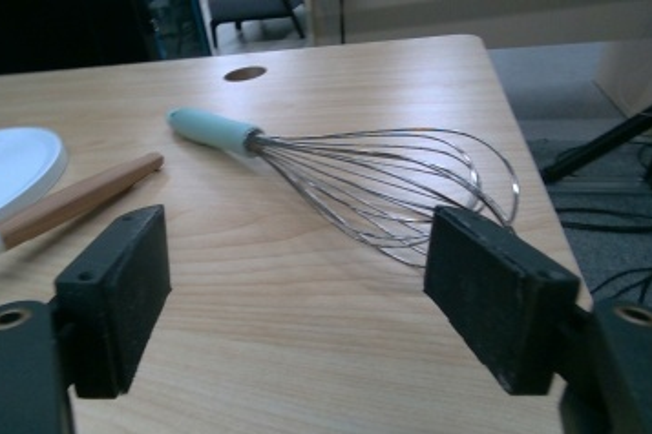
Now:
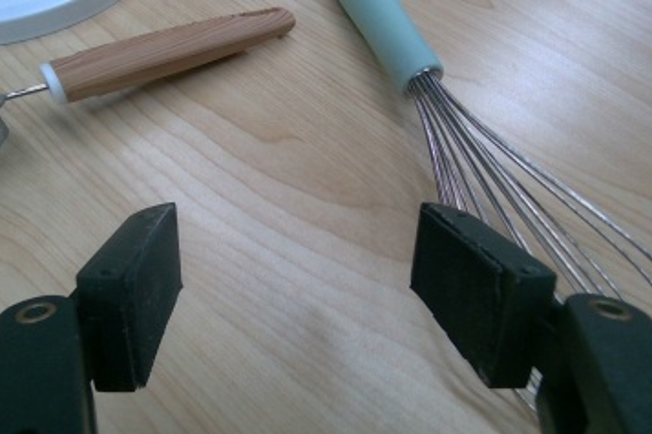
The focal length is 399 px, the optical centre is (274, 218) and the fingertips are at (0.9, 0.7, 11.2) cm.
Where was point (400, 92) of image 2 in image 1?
[244, 154]
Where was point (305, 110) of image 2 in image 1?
[189, 195]
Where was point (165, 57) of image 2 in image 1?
[74, 196]
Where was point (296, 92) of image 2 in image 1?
[179, 190]
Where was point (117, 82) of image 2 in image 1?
[43, 223]
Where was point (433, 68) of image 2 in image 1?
[253, 129]
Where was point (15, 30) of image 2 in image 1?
out of view
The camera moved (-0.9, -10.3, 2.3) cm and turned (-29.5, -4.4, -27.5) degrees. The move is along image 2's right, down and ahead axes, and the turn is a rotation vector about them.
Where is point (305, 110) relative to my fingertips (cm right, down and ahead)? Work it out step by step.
Match in image 1: (189, 195)
Lens distortion: small
Without the rotation = (189, 195) rotated by (29.5, 4.4, 27.5) degrees = (286, -69)
Parallax in y = -69 - 110 = -179 px
Pixels from centre = -69 - 218 = -287 px
Depth = (focal length · move down - pixels from centre · move ahead) / parallax = (399 · (-10.3) - (-287) · 2.3) / (-179) = (-4109.7 - (-660.1)) / (-179) = -3449.6 / (-179) = 19.3 cm
Right of the camera = (x - centre x) · depth / focal length = (305 - 274) · 19.3 / 399 = 1.5 cm
Down from the camera = (y - centre y) · depth / focal length = (110 - 218) · 19.3 / 399 = -5.2 cm
From the fingertips = (right, down, depth) - fingertips = (1.5, -5.2, 19.3) - (0.9, 0.7, 11.2) = (0.6, -5.9, 8.1) cm
Is that point where the fingertips would close? no
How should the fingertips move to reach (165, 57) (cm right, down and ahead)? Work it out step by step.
Match in image 1: (74, 196)
Lens distortion: small
Without the rotation = (74, 196) rotated by (29.5, 4.4, 27.5) degrees = (161, -137)
Parallax in y = -137 - 57 = -194 px
Pixels from centre = -137 - 218 = -355 px
Depth = (focal length · move down - pixels from centre · move ahead) / parallax = (399 · (-10.3) - (-355) · 2.3) / (-194) = (-4109.7 - (-816.5)) / (-194) = -3293.2 / (-194) = 17.0 cm
Right of the camera = (x - centre x) · depth / focal length = (165 - 274) · 17.0 / 399 = -4.6 cm
Down from the camera = (y - centre y) · depth / focal length = (57 - 218) · 17.0 / 399 = -6.9 cm
From the fingertips = (right, down, depth) - fingertips = (-4.6, -6.9, 17.0) - (0.9, 0.7, 11.2) = (-5.5, -7.6, 5.8) cm
Is that point where the fingertips would close? no
